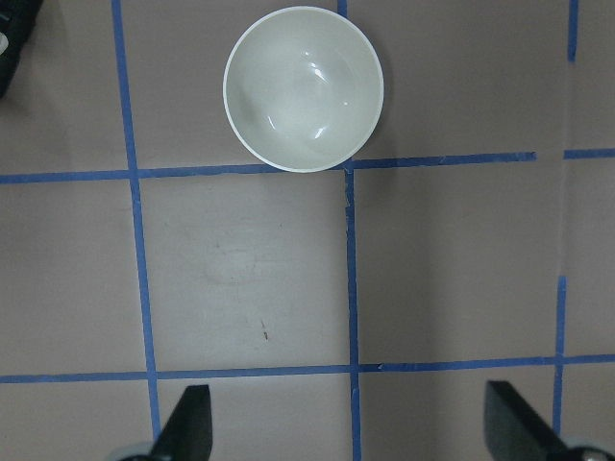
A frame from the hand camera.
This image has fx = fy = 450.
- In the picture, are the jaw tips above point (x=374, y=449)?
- Yes
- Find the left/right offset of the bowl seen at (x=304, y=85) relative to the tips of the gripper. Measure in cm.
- Left by 2.2cm
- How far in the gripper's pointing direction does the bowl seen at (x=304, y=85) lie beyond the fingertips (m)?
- Around 0.343m
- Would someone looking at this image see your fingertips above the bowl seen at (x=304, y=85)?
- No
